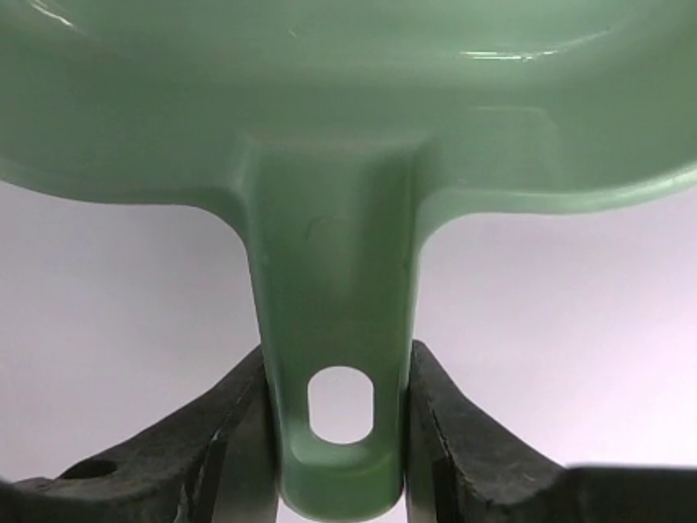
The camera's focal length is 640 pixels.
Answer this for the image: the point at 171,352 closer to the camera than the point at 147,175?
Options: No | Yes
No

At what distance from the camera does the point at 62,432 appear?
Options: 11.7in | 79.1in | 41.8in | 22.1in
11.7in

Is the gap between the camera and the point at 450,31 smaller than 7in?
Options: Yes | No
Yes

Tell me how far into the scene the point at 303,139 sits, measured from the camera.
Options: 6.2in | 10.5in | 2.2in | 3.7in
3.7in

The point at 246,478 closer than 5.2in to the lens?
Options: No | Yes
Yes

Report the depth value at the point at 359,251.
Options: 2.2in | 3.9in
3.9in

